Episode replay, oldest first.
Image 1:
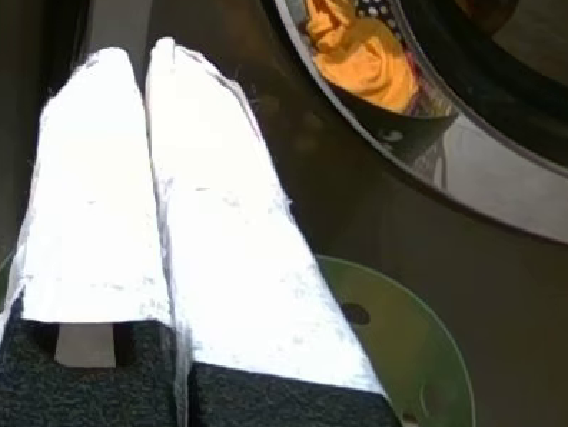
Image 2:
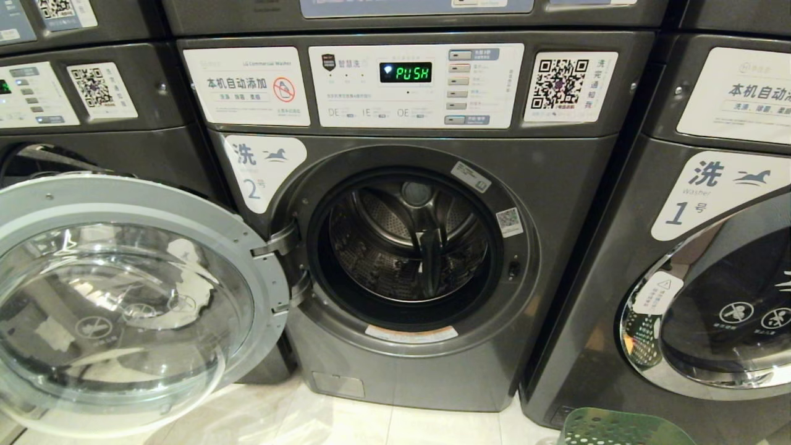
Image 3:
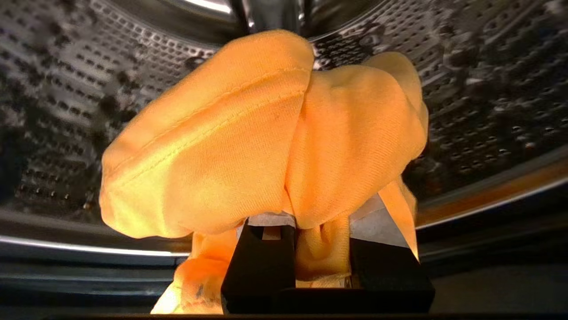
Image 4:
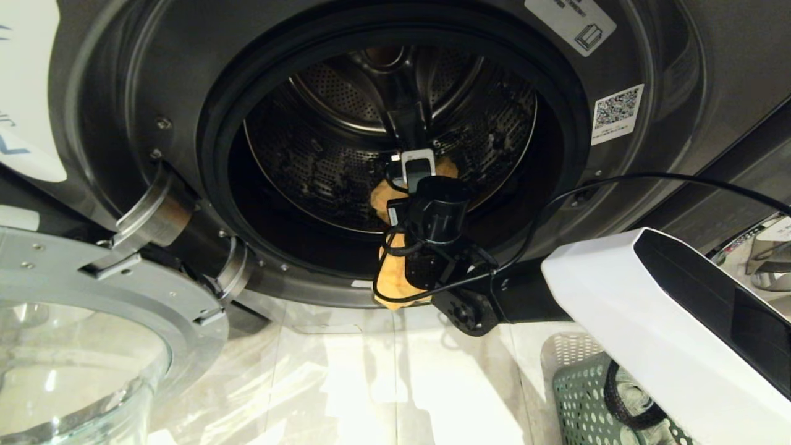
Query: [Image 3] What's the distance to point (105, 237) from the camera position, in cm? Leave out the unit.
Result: 19.2
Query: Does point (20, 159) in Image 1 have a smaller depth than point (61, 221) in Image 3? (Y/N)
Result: N.
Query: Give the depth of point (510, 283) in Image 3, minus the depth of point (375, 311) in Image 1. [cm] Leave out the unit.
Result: -45.5
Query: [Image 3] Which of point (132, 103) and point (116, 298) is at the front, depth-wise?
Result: point (116, 298)
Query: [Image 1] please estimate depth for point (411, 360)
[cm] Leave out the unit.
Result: 58.8
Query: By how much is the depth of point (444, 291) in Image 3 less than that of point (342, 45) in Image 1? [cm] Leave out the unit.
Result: 38.2
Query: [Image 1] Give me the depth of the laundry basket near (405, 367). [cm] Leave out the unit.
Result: 59.4
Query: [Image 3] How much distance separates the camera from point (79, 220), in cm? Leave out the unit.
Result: 19.6
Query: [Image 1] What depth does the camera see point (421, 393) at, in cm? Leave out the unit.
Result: 58.7
